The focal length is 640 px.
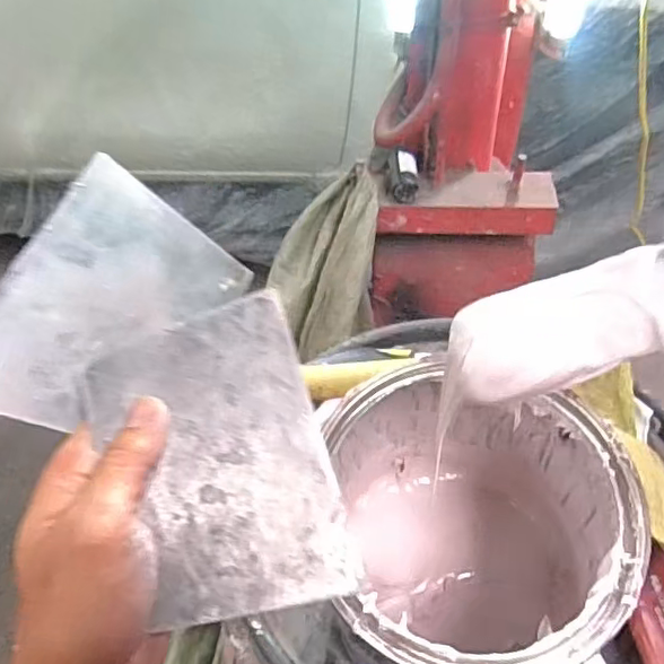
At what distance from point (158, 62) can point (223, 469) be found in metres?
1.422

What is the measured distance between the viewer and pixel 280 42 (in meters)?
1.455

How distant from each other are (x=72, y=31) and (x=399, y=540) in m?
1.419

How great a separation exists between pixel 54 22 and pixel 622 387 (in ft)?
4.654

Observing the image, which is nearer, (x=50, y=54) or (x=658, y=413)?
(x=658, y=413)

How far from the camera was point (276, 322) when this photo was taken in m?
0.308

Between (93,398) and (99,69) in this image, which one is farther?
(99,69)

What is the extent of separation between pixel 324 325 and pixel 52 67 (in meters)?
1.148

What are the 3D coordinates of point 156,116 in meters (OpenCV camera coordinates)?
(-0.433, -0.530, 1.570)

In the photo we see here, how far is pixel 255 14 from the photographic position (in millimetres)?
1404

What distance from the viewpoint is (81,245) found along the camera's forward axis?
0.307 metres

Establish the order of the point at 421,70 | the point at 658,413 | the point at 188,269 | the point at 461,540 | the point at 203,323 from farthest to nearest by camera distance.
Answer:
the point at 421,70
the point at 658,413
the point at 461,540
the point at 188,269
the point at 203,323

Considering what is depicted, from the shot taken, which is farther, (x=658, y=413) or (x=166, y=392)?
(x=658, y=413)

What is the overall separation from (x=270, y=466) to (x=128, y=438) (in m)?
0.063

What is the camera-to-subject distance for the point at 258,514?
27.2 cm

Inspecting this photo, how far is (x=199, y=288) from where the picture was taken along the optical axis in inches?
13.01

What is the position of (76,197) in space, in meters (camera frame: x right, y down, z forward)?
(-0.126, -0.066, 0.314)

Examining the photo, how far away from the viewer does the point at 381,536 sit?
44.6cm

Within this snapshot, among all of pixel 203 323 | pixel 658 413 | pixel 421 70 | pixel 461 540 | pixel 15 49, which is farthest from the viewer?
pixel 15 49

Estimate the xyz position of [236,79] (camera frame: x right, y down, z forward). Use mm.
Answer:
(-228, -603, 1522)

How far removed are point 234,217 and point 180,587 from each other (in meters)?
1.590

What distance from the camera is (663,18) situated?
4.131ft

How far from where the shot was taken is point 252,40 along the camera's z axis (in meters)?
1.452
